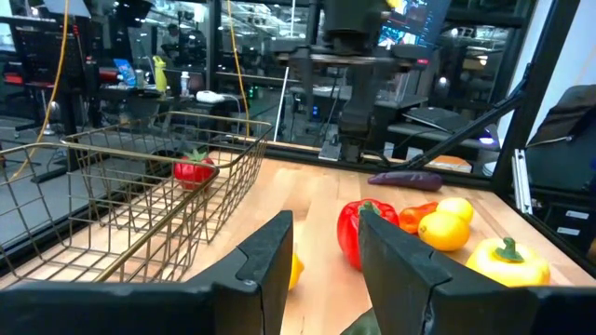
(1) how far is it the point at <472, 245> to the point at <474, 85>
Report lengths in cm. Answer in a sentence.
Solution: distance from the point at <472, 245> to the point at <474, 85> is roughly 383 cm
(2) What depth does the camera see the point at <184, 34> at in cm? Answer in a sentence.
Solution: From the viewpoint of this photo, the point at <184, 34> is 301 cm away.
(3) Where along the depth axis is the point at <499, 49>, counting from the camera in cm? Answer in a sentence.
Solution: Measured from the camera, the point at <499, 49> is 351 cm away.
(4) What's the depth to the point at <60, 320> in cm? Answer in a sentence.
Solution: In camera coordinates, the point at <60, 320> has a depth of 4 cm.
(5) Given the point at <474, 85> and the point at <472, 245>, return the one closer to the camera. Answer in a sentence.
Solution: Comparing how far the point at <474, 85> and the point at <472, 245> are from the camera, the nearer is the point at <472, 245>.
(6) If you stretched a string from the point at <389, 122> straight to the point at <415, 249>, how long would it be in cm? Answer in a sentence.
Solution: A straight line from the point at <389, 122> to the point at <415, 249> would be 119 cm long.
